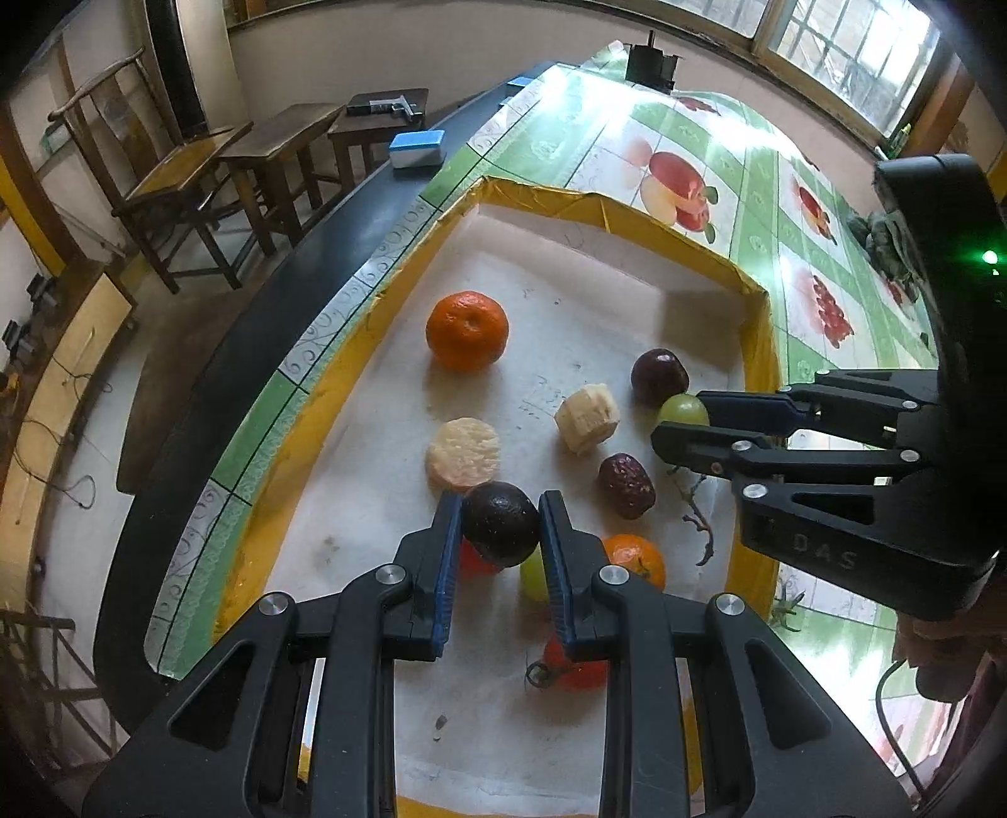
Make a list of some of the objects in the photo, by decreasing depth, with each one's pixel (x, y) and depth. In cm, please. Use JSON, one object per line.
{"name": "wooden stool", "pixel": [346, 131], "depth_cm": 79.1}
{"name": "wooden stool", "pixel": [262, 151], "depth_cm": 74.9}
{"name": "blue white box", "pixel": [413, 149], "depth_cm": 24.2}
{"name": "white yellow-edged tray", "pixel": [586, 285], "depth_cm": 21.4}
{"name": "beige cylindrical food piece", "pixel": [590, 415], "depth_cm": 15.8}
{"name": "beige cylindrical food piece", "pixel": [463, 453], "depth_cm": 15.7}
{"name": "red cherry tomato", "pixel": [569, 675], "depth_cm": 11.6}

